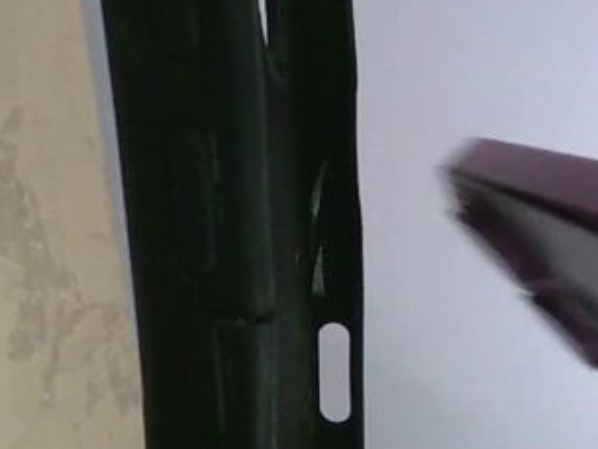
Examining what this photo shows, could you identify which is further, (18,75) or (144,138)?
(18,75)

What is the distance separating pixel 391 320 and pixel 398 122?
0.606 feet

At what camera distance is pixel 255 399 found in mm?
63

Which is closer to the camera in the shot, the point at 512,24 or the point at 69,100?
the point at 69,100

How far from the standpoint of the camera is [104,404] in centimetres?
60.6

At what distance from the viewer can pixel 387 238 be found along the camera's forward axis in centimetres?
73.0

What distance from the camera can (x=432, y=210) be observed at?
2.372 feet

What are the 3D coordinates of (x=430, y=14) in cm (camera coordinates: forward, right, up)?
(69.9, 11.2, 18.3)

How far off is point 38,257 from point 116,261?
5.95 inches

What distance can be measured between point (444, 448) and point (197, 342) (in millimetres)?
738

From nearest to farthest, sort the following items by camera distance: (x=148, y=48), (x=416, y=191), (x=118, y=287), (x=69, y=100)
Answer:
(x=148, y=48)
(x=69, y=100)
(x=118, y=287)
(x=416, y=191)

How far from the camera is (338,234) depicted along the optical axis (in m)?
0.129

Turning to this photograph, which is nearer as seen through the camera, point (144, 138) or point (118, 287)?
point (144, 138)

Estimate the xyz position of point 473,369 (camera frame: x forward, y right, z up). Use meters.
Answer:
(0.741, 0.161, -0.137)

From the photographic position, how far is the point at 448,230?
72.4 cm

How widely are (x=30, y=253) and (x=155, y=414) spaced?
1.562 ft

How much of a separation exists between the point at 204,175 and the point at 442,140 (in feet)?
2.203

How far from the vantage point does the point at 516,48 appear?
69.7 centimetres

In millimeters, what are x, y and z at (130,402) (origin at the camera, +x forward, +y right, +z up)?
(663, -150, -159)

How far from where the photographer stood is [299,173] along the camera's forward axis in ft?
0.392

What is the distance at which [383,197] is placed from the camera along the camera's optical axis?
0.725m

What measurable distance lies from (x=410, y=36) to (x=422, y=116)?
71mm

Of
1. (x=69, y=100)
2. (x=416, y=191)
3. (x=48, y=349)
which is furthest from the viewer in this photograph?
(x=416, y=191)
